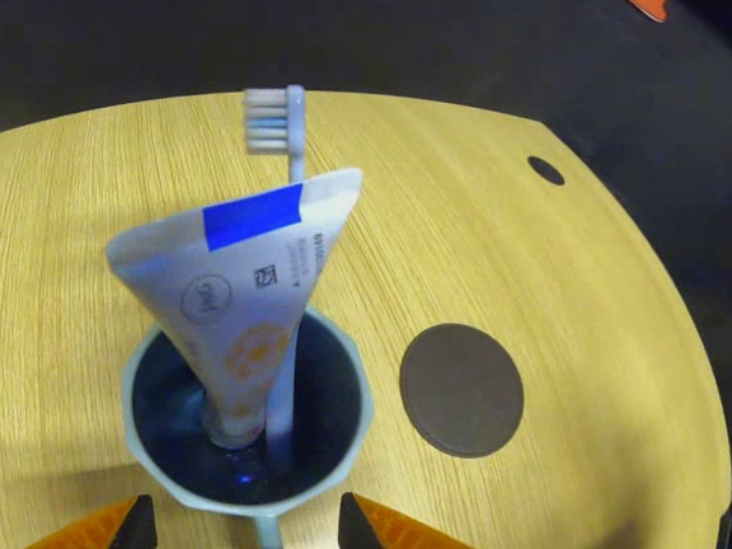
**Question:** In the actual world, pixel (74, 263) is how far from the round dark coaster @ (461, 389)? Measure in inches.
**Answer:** 12.2 inches

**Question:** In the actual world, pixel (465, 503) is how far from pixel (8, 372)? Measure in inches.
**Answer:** 13.2 inches

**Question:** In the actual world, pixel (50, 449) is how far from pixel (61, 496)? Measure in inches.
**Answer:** 1.4 inches

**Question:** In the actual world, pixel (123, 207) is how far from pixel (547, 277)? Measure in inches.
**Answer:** 16.1 inches

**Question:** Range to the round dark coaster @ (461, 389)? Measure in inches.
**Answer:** 11.3 inches

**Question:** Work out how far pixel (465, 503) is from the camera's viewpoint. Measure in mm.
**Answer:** 239 millimeters

